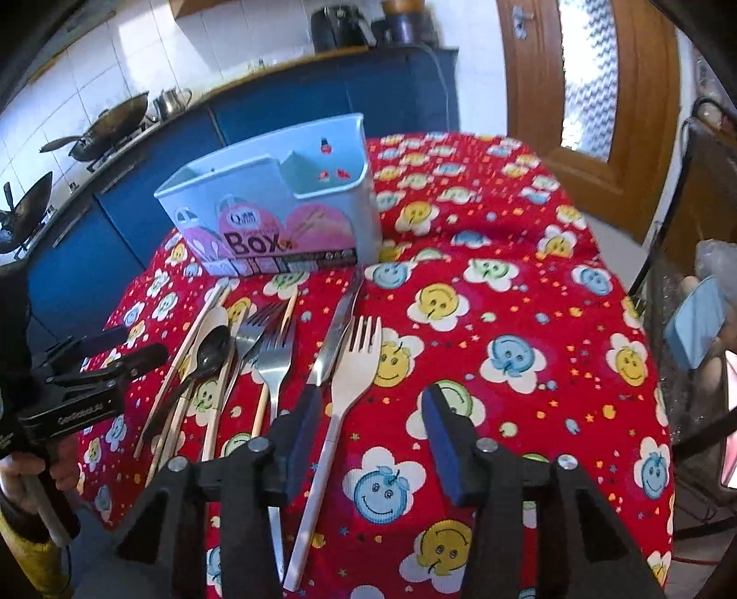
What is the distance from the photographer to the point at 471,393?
0.14 metres

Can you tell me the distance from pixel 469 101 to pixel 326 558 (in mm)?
1710

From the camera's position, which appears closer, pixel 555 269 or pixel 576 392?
pixel 576 392

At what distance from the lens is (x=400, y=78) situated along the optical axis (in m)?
0.85

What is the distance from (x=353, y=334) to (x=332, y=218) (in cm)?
8.4

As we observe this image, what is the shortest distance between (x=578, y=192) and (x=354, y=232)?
4.743ft

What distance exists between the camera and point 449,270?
0.20 metres

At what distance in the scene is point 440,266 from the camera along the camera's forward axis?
0.20m

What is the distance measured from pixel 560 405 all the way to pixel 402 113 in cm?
126.1

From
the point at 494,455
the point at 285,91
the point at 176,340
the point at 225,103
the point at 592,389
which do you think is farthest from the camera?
the point at 285,91

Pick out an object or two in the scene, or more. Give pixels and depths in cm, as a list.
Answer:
- table [530,323]: 15.7 cm
- blue utensil box [277,208]: 18.2 cm

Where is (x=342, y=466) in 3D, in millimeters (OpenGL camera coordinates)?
(-14, -75, -130)

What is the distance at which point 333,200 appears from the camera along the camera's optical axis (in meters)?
0.18

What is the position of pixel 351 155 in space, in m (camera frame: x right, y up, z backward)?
(-0.014, 0.132, -0.199)

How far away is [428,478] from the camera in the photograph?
0.12 metres

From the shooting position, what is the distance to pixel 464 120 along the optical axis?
3.988 feet

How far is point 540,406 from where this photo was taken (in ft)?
0.41

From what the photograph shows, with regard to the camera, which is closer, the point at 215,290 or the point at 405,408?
the point at 405,408
